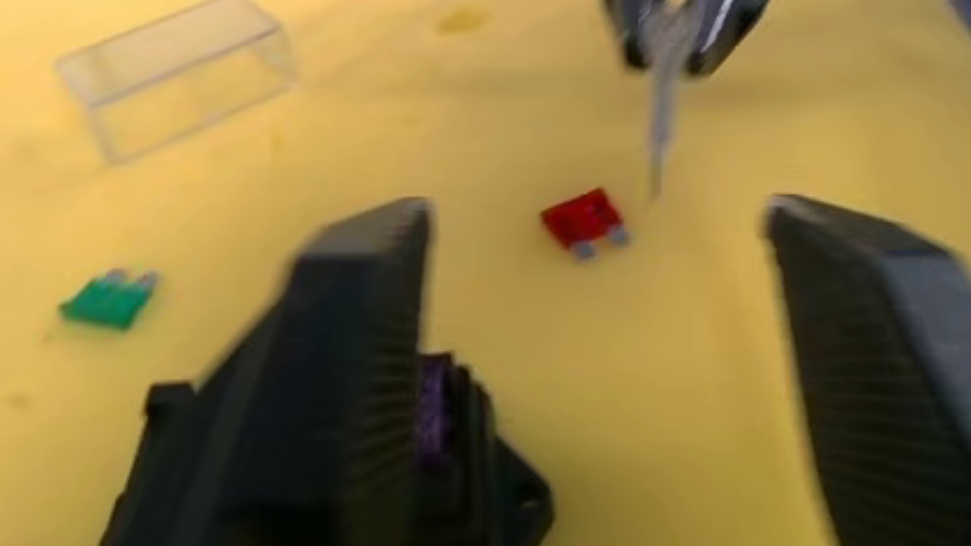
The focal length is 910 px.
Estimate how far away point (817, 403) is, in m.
0.087
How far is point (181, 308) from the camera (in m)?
0.239
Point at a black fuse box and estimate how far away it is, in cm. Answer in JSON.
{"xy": [461, 526], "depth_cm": 15.6}
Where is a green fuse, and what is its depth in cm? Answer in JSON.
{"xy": [112, 299], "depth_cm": 23.5}
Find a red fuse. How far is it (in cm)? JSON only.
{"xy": [583, 218], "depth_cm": 24.1}
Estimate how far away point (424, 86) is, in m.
0.306
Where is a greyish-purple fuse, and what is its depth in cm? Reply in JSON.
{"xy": [435, 408], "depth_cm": 16.4}
